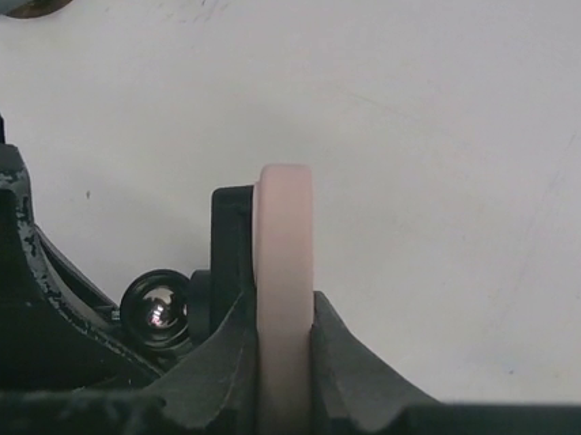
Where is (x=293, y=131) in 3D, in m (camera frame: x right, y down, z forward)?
(0.002, -0.066, 0.413)

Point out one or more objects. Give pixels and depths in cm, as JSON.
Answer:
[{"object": "clamp", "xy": [231, 263], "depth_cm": 17.7}]

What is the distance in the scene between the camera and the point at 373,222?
37.6 centimetres

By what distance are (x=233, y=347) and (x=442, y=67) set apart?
1.272ft

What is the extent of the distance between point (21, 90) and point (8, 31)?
71 mm

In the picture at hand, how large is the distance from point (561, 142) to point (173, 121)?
297 mm

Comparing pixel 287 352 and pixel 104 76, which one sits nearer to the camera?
pixel 287 352

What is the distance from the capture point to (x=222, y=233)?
0.183 metres

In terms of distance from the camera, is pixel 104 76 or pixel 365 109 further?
pixel 104 76

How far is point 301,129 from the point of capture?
41.3 cm

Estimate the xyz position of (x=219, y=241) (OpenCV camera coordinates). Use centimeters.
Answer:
(-2.4, 0.8, 18.2)

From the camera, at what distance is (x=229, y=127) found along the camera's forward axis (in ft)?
1.370

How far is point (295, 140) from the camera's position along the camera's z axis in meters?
0.409

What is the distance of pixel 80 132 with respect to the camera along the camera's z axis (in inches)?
16.64

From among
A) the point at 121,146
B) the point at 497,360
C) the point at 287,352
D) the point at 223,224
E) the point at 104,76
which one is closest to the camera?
the point at 287,352

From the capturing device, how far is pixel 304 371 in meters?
0.111

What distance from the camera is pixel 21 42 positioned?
46.7cm

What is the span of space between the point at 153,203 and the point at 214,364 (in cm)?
31.4
